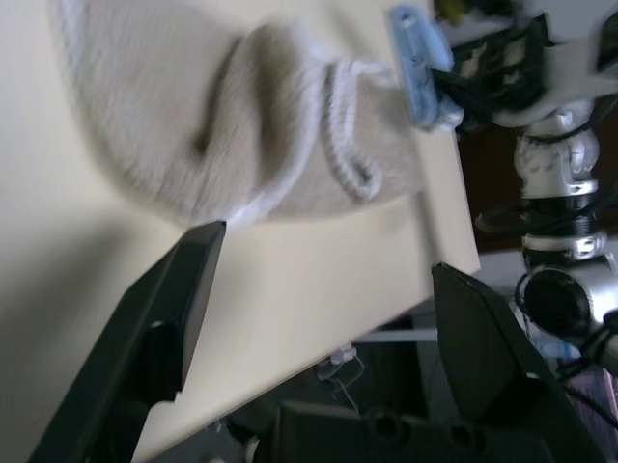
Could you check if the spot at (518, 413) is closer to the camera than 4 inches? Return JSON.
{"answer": true}

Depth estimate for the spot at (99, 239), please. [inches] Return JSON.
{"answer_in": 5.7}

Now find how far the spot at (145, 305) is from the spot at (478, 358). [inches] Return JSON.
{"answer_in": 3.1}

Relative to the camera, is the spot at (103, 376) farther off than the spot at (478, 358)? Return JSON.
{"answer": false}

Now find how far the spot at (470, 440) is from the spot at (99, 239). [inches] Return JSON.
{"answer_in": 5.4}

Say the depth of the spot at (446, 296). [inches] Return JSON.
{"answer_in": 4.5}

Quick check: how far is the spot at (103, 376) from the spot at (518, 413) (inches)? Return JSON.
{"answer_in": 3.3}

